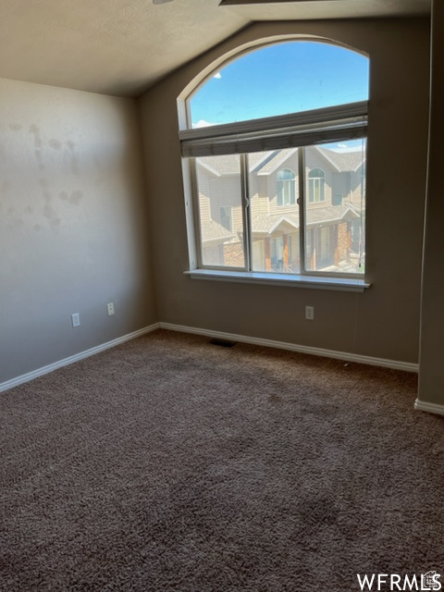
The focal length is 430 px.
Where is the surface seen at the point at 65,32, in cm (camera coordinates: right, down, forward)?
(-102, -171, 277)

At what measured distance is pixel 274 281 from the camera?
3.66 metres

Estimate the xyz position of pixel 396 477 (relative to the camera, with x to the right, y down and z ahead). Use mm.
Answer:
(838, 874, 2055)

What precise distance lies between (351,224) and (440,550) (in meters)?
2.28

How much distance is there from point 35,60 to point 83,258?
5.04 feet

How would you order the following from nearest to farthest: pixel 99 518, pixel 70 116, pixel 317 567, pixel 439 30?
pixel 317 567
pixel 99 518
pixel 439 30
pixel 70 116

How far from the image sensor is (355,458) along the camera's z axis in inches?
87.5

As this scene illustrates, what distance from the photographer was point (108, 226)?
3.96 meters

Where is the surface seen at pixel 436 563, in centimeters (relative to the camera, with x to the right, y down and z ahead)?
(79, 99, 158)

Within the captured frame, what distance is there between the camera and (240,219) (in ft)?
12.9

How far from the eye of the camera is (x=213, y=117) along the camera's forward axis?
3.82 m

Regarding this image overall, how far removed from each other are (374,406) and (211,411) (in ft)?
3.43

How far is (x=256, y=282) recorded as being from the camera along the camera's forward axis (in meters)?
3.79

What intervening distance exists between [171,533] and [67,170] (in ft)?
9.57

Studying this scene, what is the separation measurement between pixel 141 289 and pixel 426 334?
2749 millimetres

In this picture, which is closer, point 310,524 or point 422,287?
point 310,524

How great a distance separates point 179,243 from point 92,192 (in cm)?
94

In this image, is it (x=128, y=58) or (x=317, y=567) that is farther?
(x=128, y=58)

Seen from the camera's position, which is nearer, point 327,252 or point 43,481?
point 43,481

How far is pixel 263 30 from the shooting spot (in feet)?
10.9

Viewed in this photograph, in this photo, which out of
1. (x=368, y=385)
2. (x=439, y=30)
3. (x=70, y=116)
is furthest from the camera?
(x=70, y=116)

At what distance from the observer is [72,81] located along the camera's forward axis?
343 cm

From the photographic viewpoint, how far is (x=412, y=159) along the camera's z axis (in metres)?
2.91
